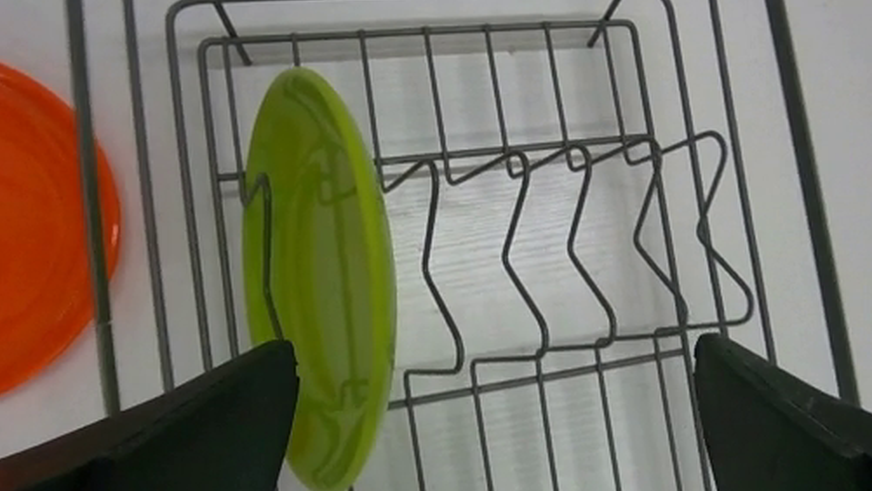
Would the orange plate at (25, 305) be too far for the gripper if its fingertips can move just 400 mm?
A: No B: Yes
A
In camera-relative terms, what left/right, up/down and forward/back movement carries the orange plate at (25, 305) to the position of the lime green plate at (331, 279)?
A: right: 151 mm; up: 13 mm; back: 70 mm B: left: 151 mm; up: 13 mm; back: 70 mm
A
